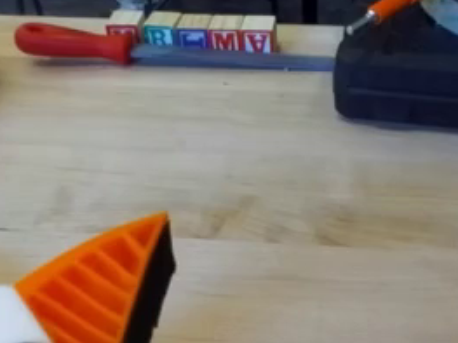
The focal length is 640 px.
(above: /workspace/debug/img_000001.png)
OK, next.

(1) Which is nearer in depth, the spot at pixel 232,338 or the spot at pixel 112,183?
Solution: The spot at pixel 232,338.
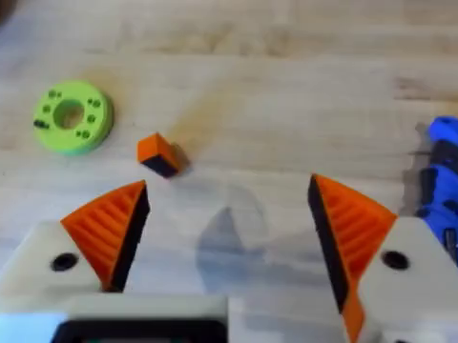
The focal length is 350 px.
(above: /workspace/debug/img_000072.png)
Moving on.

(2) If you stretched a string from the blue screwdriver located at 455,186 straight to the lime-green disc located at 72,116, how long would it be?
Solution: About 40.7 centimetres.
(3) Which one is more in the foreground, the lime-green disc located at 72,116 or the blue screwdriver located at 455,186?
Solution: The blue screwdriver.
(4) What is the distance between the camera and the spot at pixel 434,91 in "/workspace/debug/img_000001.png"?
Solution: About 46.3 centimetres.
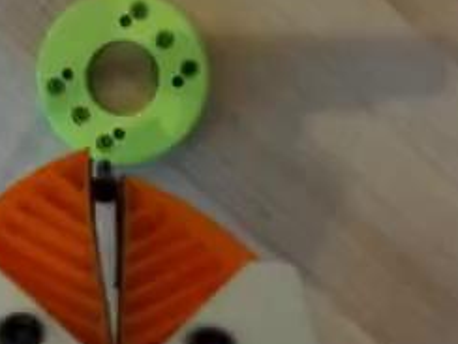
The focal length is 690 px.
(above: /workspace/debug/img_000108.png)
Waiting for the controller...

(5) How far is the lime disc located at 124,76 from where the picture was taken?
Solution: About 35.9 centimetres.
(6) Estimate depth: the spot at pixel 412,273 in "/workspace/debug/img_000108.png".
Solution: About 40.5 centimetres.
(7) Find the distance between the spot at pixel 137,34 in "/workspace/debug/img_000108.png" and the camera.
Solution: About 34.3 centimetres.
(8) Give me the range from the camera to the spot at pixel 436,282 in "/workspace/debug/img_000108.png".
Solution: About 40.7 centimetres.
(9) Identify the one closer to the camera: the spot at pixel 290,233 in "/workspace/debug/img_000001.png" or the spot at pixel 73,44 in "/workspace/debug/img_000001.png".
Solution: The spot at pixel 290,233 in "/workspace/debug/img_000001.png".
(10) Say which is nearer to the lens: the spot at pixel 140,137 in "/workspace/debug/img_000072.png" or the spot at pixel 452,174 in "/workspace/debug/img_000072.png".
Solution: The spot at pixel 452,174 in "/workspace/debug/img_000072.png".
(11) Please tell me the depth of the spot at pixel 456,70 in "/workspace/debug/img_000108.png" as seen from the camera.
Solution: About 38.7 centimetres.
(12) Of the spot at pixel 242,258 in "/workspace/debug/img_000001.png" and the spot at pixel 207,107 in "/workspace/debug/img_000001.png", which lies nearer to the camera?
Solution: The spot at pixel 242,258 in "/workspace/debug/img_000001.png".
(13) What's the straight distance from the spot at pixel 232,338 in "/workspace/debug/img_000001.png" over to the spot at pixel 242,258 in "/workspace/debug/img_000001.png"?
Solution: About 6.0 centimetres.
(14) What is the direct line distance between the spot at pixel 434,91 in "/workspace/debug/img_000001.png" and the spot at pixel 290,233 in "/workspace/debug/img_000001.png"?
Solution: About 16.1 centimetres.
